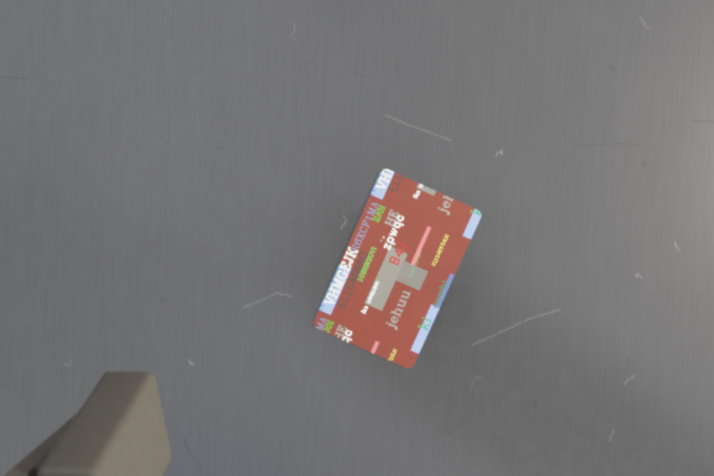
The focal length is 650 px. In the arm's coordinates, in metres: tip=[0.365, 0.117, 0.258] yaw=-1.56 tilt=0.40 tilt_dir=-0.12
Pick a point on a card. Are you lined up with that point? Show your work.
Card: at (396, 268)
Going straight down, the gripper lands at: (409, 267)
Gap right in the picture: about -0.006 m
Gap up in the picture: about -0.001 m
Picture right, in the arm's axes = (cos(yaw), sin(yaw)) = (cos(-1.56), sin(-1.56)) = (0.011, -1.000)
Picture up, in the arm's axes = (-sin(yaw), cos(yaw)) = (1.000, 0.011)
Move = gap right * picture right + gap up * picture up = -0.006 * (0.011, -1.000) + (-0.001) * (1.000, 0.011) = (-0.001, 0.006) m
Target = tip + move = (0.365, 0.117) + (-0.001, 0.006) = (0.364, 0.123) m
Length of the move = sqrt((-0.001)^2 + 0.006^2) = 0.006 m
Lined up (within 0.02 m)? 0.006 < 0.02, so yes
